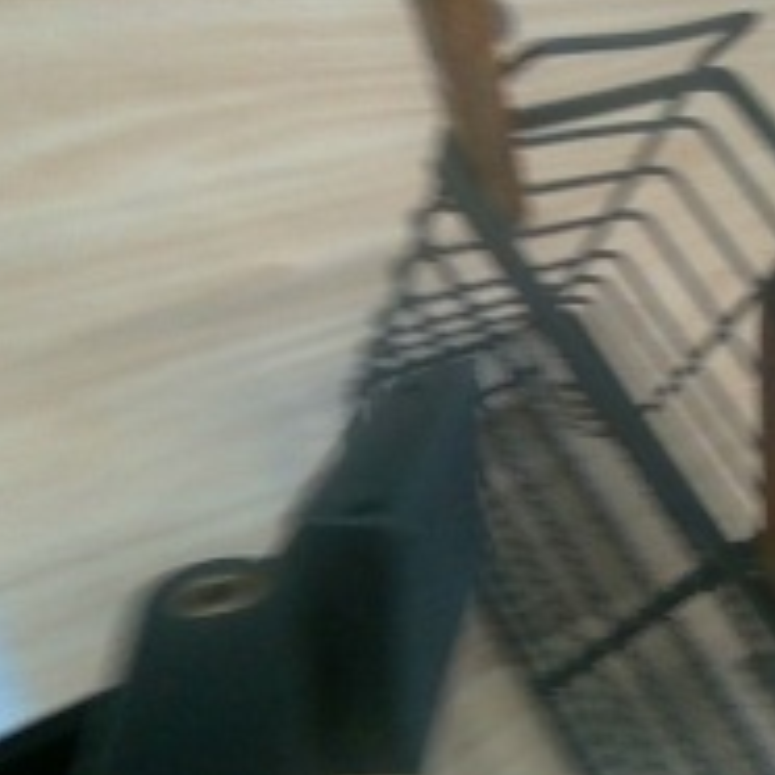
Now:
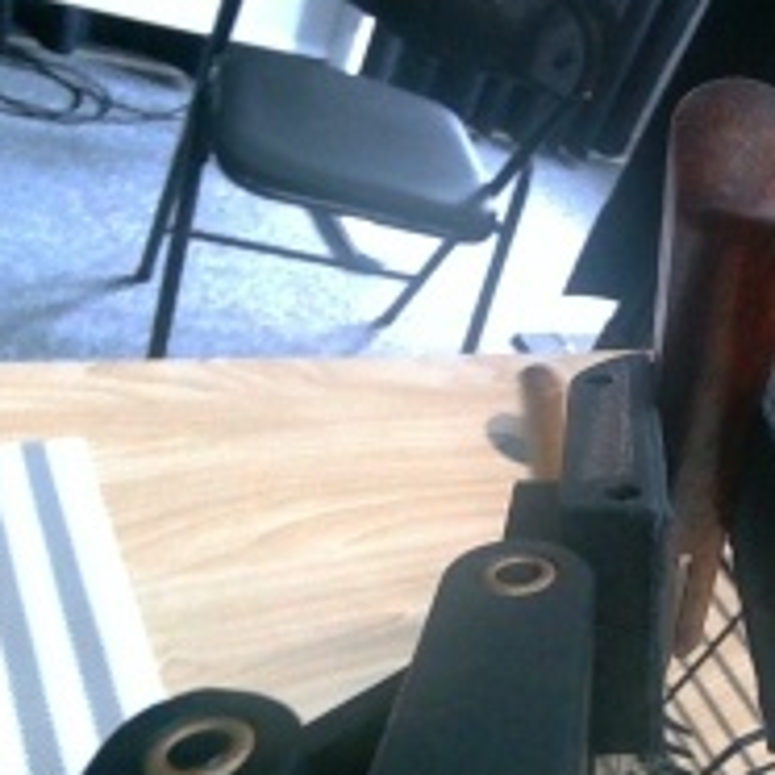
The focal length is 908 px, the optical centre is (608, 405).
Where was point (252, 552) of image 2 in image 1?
[28, 183]
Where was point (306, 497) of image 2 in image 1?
[117, 97]
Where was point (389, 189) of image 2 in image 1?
out of view
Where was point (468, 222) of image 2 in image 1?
out of view
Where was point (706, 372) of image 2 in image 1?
on the gripper
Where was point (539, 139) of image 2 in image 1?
out of view
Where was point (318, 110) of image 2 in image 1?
out of view
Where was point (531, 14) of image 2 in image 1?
out of view
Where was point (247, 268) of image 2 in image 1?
out of view
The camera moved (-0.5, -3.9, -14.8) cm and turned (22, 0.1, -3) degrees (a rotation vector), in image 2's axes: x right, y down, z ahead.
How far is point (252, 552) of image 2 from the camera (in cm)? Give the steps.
Same point in image 1: (28, 183)
Lens distortion: small
Without the rotation = (28, 183) rotated by (-22, -0.1, 3) degrees = (43, 507)
Parallax in x = 43 − 252 = -209 px
Pixels from centre = 43 − 608 = -565 px
Depth = (focal length × move right − pixels from centre × move ahead) / parallax = (908 × (-0.5) − (-565) × (-14.8)) / (-209) = (-454 − 8362) / (-209) = -8816 / (-209) = 42.2 cm
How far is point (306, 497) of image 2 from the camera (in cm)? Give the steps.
Same point in image 1: (117, 97)
Lens distortion: small
Without the rotation = (117, 97) rotated by (-22, -0.1, 3) degrees = (150, 433)
Parallax in x = 150 − 306 = -156 px
Pixels from centre = 150 − 608 = -458 px
Depth = (focal length × move right − pixels from centre × move ahead) / parallax = (908 × (-0.5) − (-458) × (-14.8)) / (-156) = (-454 − 6778.4) / (-156) = -7232.4 / (-156) = 46.4 cm
